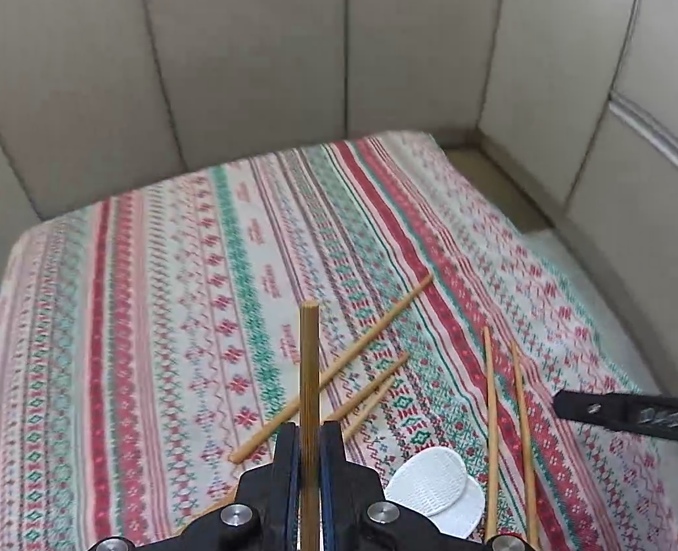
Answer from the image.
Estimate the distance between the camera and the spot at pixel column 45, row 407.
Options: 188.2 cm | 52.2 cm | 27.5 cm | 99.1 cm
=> 27.5 cm
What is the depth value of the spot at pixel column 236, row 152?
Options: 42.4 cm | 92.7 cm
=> 92.7 cm
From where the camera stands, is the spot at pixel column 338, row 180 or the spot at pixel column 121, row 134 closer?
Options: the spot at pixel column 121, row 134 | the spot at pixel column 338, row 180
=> the spot at pixel column 338, row 180
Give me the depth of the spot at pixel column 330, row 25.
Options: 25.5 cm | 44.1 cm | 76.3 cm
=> 76.3 cm
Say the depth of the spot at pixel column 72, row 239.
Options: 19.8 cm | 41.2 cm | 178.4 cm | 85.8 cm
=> 41.2 cm
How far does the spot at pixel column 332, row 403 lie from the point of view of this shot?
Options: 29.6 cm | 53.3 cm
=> 29.6 cm
